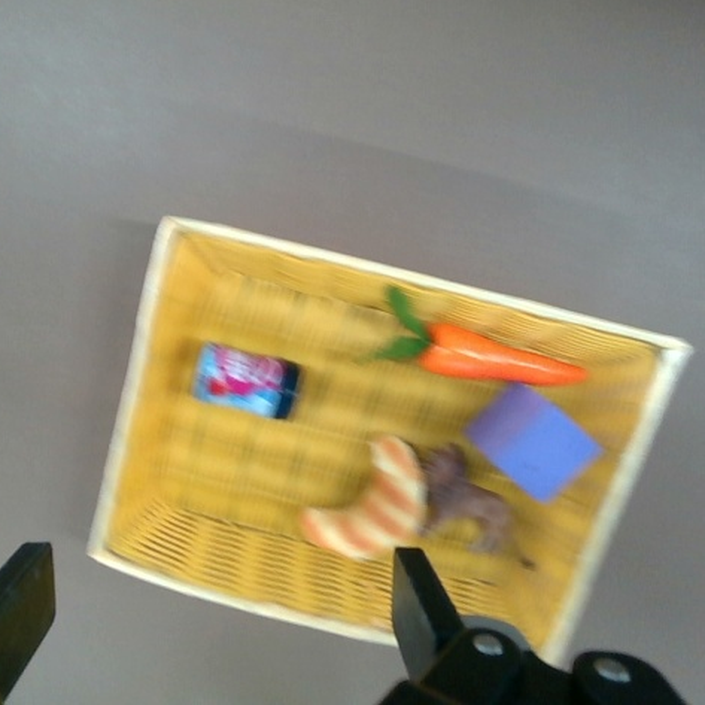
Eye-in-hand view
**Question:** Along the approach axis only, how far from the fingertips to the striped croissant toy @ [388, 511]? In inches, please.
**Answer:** about 12in

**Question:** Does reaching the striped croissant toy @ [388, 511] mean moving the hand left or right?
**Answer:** right

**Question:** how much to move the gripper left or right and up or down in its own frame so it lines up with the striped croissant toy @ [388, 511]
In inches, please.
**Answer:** right 4in; down 4in

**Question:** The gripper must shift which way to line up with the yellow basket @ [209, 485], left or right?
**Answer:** left

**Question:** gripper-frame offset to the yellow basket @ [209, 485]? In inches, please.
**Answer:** left 1in; down 4in; forward 13in

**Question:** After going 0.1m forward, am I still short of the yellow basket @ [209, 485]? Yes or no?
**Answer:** yes

